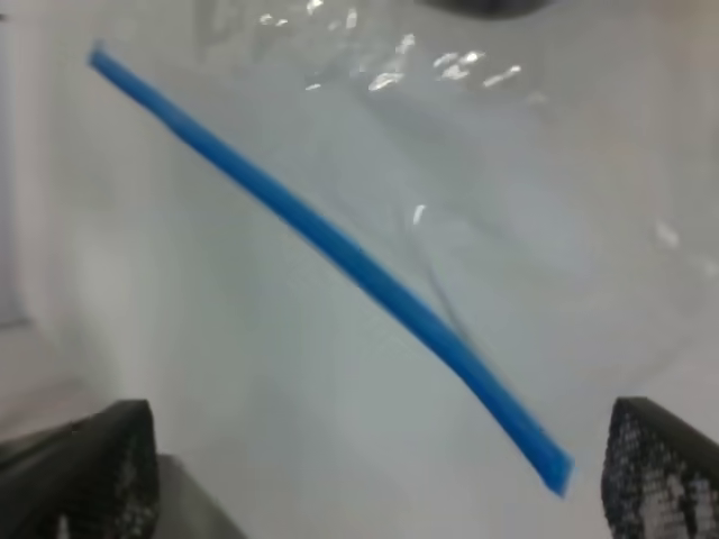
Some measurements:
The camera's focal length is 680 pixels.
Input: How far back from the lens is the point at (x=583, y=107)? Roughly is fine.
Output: 23 centimeters
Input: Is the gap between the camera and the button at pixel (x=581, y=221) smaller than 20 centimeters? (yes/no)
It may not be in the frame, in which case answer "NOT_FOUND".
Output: NOT_FOUND
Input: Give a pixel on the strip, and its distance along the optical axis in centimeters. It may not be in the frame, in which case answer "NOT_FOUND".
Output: (x=325, y=241), 35 centimeters
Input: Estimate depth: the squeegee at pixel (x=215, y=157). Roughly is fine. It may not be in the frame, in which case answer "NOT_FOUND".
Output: NOT_FOUND
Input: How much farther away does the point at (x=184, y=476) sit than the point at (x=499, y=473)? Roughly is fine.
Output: 23 centimeters
